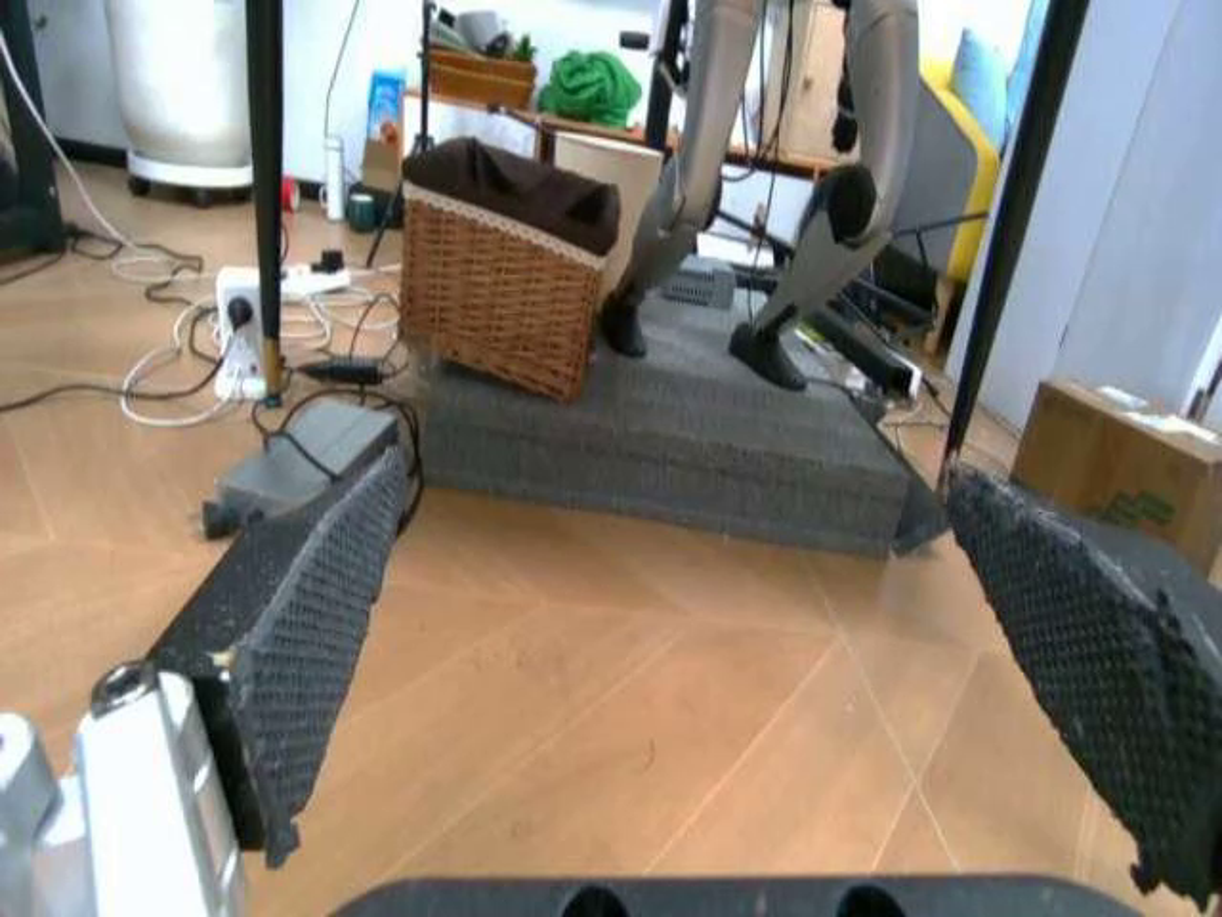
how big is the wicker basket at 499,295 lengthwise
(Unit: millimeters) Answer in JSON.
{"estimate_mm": 290}
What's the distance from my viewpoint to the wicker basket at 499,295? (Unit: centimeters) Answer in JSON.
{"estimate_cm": 92.8}
